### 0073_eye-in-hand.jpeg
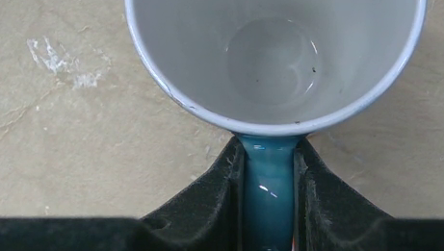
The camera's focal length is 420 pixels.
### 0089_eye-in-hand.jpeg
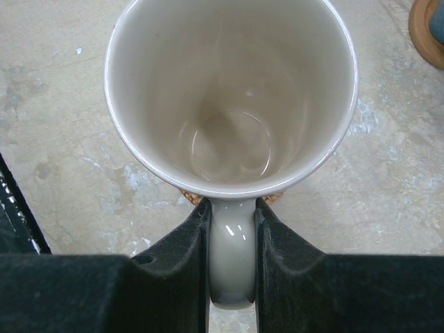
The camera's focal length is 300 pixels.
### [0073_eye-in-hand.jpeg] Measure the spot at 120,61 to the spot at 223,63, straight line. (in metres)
Around 0.064 m.

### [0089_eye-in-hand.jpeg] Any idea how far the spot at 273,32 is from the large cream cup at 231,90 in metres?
About 0.056 m apart.

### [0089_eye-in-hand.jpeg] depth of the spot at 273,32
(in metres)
Approximately 0.138 m.

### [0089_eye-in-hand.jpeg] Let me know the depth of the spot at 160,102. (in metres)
That's 0.143 m.

